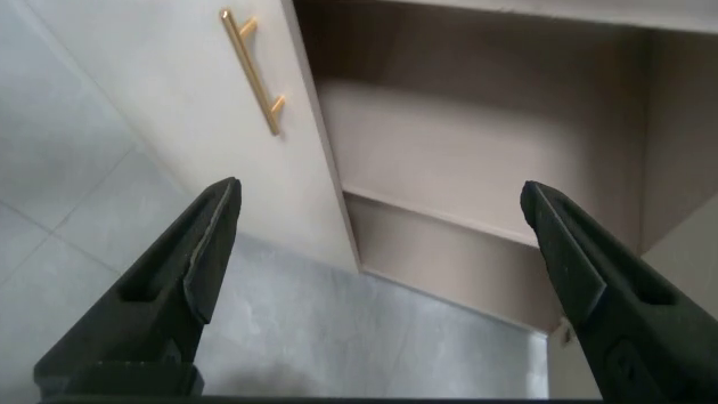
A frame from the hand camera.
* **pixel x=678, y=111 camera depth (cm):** 45
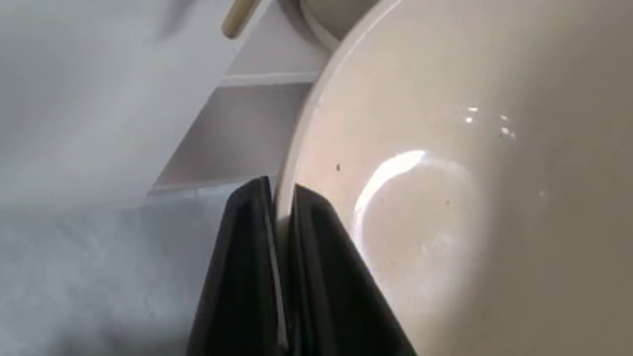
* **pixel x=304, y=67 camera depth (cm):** 51
